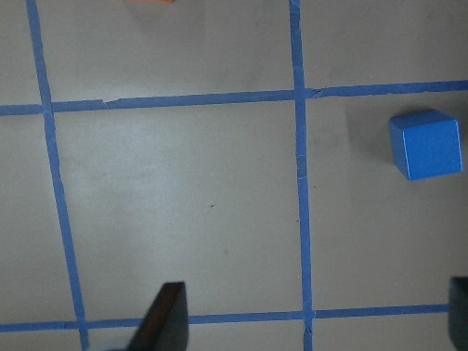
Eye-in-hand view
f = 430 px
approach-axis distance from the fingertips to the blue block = 21.7 cm
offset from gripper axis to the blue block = right: 11.0 cm, up: 3.5 cm
